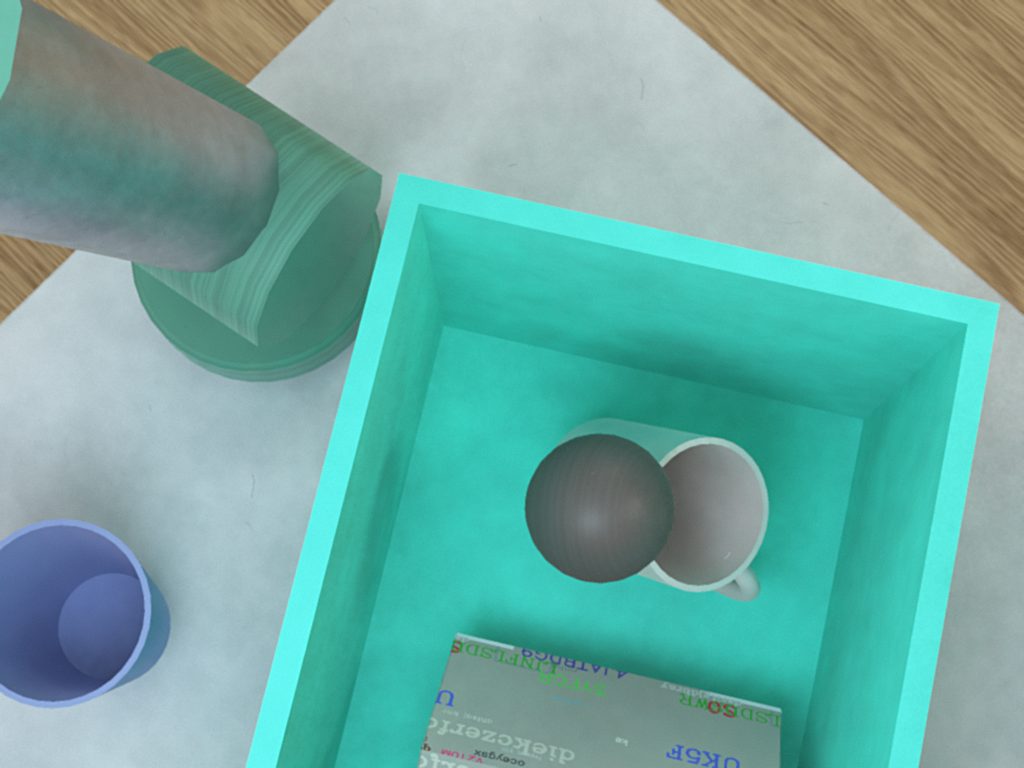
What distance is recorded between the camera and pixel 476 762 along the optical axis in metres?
0.757

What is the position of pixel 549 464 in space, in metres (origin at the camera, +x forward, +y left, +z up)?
(0.720, -0.016, -0.035)

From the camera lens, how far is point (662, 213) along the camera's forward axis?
929mm

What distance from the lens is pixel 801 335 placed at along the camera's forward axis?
76.4 cm

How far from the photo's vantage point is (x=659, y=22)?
0.952 m

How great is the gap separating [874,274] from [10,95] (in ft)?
1.838

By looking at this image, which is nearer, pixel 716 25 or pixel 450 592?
pixel 450 592

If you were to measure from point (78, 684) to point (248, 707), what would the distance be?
90mm

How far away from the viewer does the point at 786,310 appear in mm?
730

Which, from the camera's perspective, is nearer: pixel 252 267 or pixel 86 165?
pixel 86 165

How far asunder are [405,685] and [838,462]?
0.865 ft

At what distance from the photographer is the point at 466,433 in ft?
2.954

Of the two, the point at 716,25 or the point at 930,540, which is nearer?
the point at 930,540

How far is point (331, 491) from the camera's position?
675 millimetres

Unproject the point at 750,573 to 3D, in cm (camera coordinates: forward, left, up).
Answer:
(80.7, -11.7, -9.3)

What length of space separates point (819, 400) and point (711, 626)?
5.28 inches

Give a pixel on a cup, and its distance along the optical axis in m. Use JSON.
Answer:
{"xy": [75, 614], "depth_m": 0.881}

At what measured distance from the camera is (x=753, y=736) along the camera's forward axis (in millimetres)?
804
